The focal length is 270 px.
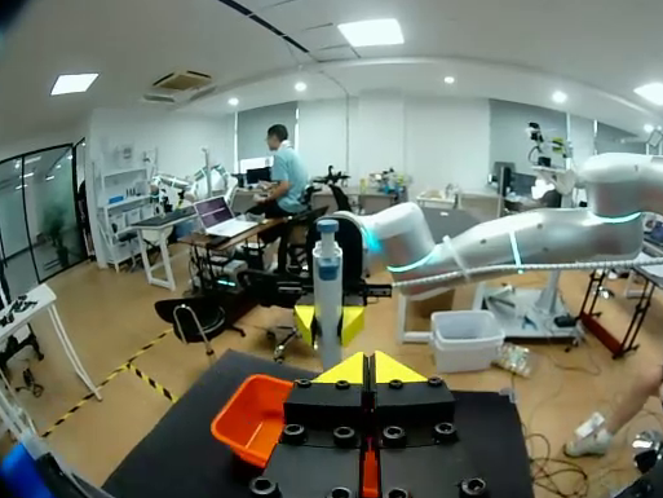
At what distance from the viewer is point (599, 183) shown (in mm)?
244

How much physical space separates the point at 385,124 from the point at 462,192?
5.815 feet

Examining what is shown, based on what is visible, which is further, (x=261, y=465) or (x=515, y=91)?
(x=515, y=91)

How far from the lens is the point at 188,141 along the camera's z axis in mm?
4665

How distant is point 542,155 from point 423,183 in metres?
3.179

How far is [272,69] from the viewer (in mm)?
3199

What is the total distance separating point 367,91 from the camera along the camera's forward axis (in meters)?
4.232

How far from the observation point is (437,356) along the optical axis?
137.4 centimetres

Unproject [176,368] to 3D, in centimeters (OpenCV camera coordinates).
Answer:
(-110.8, 80.9, 156.3)

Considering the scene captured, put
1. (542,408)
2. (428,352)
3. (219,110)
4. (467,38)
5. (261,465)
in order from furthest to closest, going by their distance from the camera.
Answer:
(219,110) → (467,38) → (428,352) → (542,408) → (261,465)

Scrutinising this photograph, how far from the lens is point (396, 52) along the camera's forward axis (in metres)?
2.660

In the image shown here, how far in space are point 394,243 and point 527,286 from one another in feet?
8.999

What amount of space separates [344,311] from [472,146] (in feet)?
16.150

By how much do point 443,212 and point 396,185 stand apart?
145.6 centimetres

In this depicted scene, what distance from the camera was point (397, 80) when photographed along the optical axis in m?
3.568

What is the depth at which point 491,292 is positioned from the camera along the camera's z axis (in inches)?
81.62

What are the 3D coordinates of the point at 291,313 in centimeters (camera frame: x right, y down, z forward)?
(-34.6, 54.3, 226.5)

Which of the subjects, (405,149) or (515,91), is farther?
(405,149)

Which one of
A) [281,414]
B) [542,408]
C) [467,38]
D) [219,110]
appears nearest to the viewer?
[281,414]

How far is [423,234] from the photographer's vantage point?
1.476ft

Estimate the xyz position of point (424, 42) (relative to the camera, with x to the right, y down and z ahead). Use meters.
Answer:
(0.937, -2.305, 2.265)

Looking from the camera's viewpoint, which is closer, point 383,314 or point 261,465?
point 261,465

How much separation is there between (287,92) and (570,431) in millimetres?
5585
